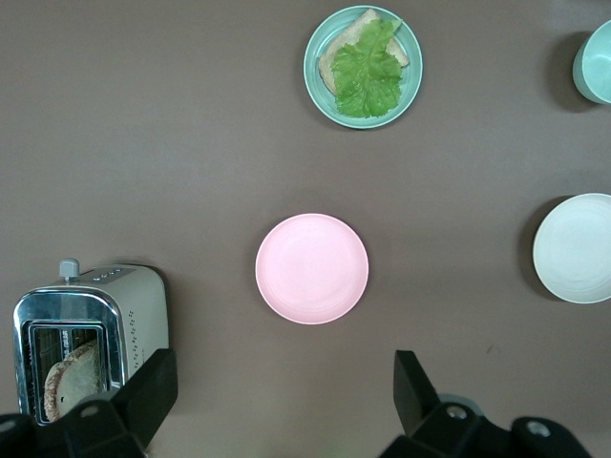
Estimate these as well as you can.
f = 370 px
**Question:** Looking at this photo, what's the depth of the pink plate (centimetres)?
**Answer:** 66.9 cm

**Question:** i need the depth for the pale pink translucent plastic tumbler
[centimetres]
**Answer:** I don't see any pale pink translucent plastic tumbler in this image.

